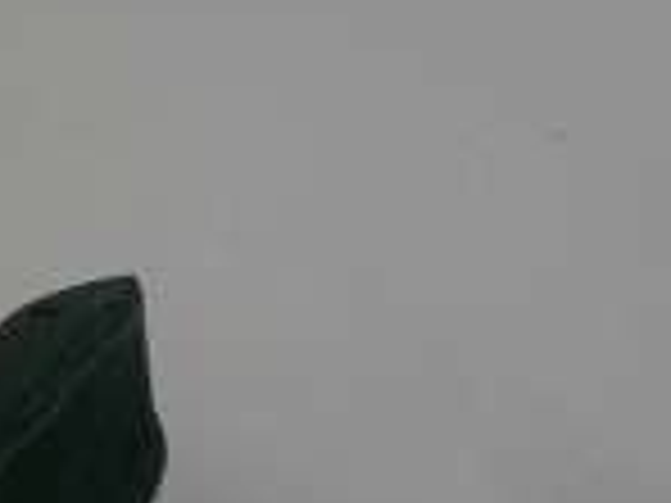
- Which one is closer up, the surface at 491,469 or the surface at 383,38? Answer in JSON.
- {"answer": "surface at 491,469"}
- How far off is the surface at 555,29 from whoever took this picture in cm? Answer in JSON.
- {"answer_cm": 28.2}
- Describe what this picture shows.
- A dark green, pointed item, possibly a leaf or folded cloth, pokes in at the lower left against a plain, pale grey background.
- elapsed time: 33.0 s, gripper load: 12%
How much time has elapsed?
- The elapsed time is 33.0 seconds.
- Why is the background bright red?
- It isn't red; it's grey.
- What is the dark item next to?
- It is next to a plain grey surface that has a tiny dark mark on it.
- Where along the depth axis is the point located at 387,65, counting from the camera in cm? Answer in JSON.
- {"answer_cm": 25.6}
